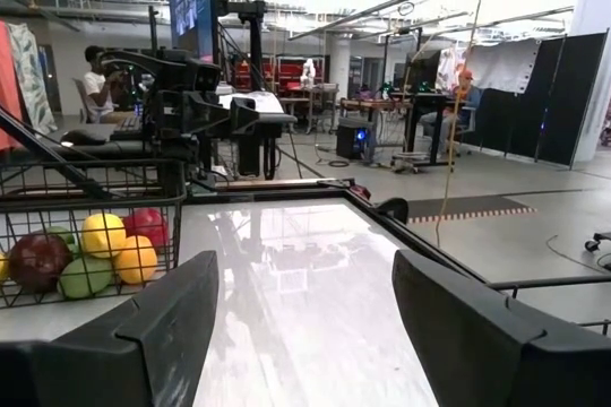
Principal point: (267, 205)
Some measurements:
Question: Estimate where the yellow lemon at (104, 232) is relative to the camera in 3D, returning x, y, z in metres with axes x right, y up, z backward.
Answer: -0.186, -0.030, -0.407

